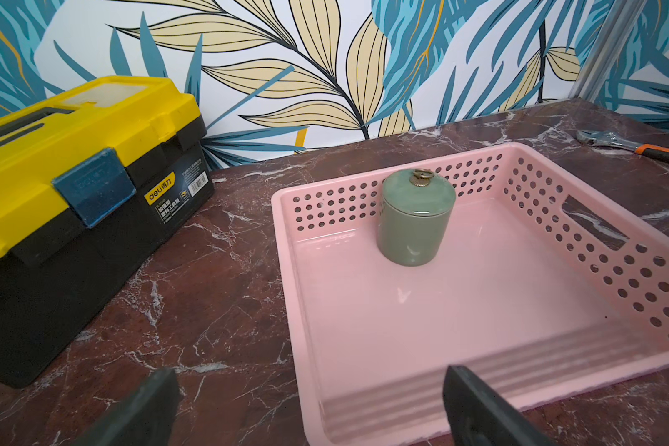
### To bring the pink basket @ (556, 296) to the yellow-green canister, should the robot move it toward the left or the right side of the image?
Left.

### Toward the pink basket @ (556, 296), does the yellow-green canister need to move up or down in the image?
Down.

### Can you tell me whether moving the gripper 50 centimetres forward would bring its fingertips beyond the yellow-green canister?
Yes.

